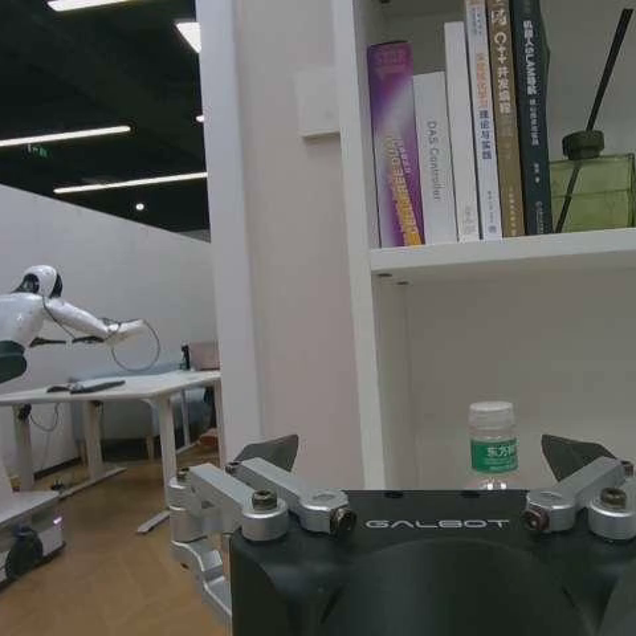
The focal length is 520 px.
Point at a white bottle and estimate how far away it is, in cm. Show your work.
Pixel: (490, 420)
Edge pixels: (471, 445), (516, 445)
Span in the image = 516 - 471 = 45 px
True span: about 3.9 cm
Depth = focal length * true span / span in the image = 520 * 3.9 / 45 = 45.1 cm
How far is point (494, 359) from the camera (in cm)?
66.3
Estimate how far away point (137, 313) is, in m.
4.512
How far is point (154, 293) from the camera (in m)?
4.855
